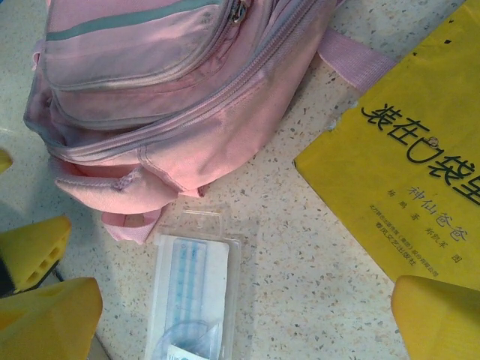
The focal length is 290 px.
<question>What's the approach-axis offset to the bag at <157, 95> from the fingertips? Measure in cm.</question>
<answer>15.7 centimeters</answer>
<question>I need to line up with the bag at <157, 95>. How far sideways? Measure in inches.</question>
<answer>left: 2.5 inches</answer>
